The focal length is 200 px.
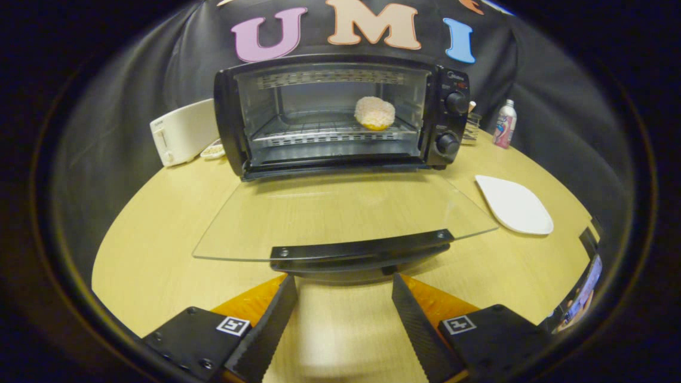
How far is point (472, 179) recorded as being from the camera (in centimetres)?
30.8

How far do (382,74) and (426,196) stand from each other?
216 millimetres

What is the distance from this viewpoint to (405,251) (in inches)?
5.21

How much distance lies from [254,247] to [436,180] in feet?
0.93

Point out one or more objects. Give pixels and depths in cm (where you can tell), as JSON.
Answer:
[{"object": "wire rack", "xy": [319, 132]}, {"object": "white plate", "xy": [514, 205], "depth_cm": 21.4}, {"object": "black toaster oven", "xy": [448, 120], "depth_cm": 23.3}, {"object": "holder", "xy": [471, 126], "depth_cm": 41.0}, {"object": "black handle", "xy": [362, 253], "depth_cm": 12.9}, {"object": "white toaster", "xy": [183, 132]}]

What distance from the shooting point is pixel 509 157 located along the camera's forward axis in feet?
1.29

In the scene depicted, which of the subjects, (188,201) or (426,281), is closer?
(426,281)

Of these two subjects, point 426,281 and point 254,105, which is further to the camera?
point 254,105

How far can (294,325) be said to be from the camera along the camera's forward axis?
115mm

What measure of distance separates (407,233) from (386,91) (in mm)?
318

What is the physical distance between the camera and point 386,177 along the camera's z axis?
0.29 meters

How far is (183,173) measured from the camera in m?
0.34

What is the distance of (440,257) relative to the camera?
16.8 cm

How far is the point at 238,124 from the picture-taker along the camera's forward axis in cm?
21.4

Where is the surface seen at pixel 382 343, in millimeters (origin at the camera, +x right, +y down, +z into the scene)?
(30, 128, 99)

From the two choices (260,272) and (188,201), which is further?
(188,201)

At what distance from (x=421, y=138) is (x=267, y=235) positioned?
254mm

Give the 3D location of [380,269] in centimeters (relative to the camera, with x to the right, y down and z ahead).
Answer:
(3.1, 6.9, 13.8)
